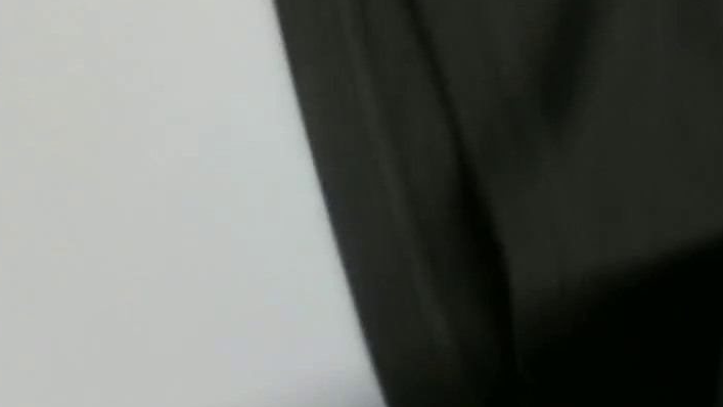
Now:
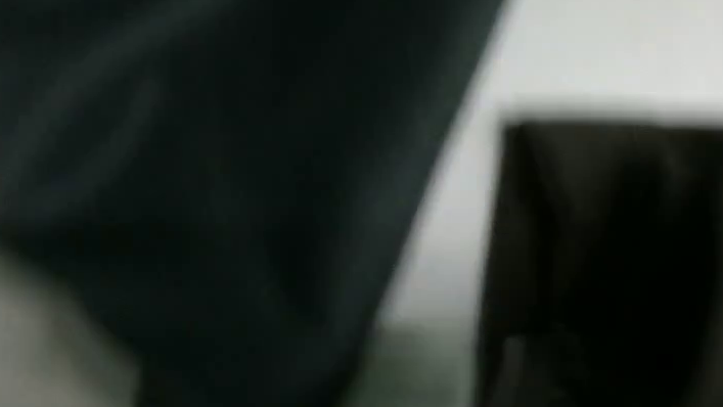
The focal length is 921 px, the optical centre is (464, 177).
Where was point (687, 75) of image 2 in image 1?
out of view
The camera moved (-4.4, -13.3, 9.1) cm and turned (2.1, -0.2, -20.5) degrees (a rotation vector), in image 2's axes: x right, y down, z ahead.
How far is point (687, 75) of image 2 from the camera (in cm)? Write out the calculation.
In image 1: out of view, so can't triangulate
Depth ~ 15.6 cm
